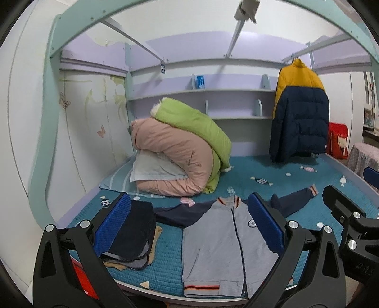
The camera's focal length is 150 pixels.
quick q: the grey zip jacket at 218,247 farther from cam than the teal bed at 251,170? No.
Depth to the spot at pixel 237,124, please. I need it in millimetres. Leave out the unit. 1240
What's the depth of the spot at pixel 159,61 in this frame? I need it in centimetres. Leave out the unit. 110.4
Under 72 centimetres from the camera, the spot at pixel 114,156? No.
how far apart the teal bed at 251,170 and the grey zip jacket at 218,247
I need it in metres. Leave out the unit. 0.705
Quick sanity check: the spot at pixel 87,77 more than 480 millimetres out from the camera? Yes.
